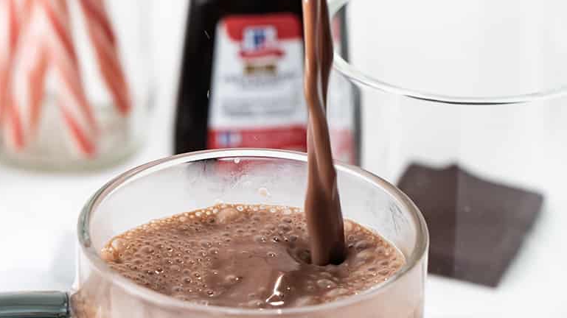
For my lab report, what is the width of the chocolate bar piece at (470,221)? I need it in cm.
Approx. 3.2 centimetres

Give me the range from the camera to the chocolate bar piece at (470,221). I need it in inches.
Approx. 23.6 inches

